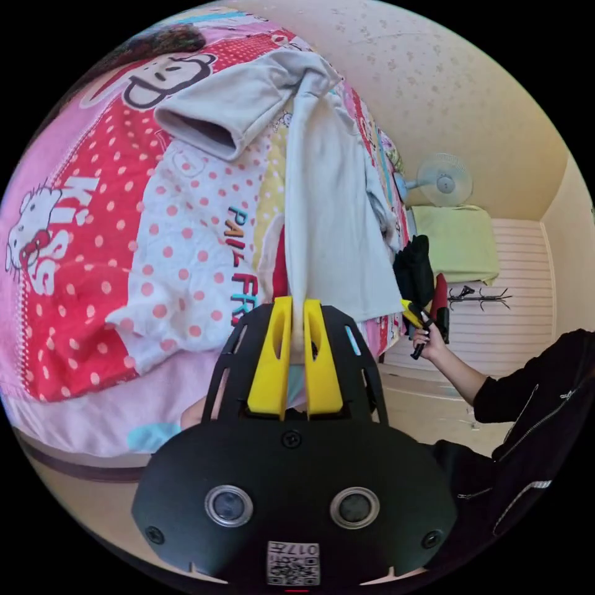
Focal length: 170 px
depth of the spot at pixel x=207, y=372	5.5 inches
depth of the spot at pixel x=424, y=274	29.6 inches
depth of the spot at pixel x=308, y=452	1.7 inches
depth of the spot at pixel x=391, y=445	1.7 inches
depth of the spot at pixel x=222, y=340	5.2 inches
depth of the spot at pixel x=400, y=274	30.9 inches
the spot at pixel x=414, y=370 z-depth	96.2 inches
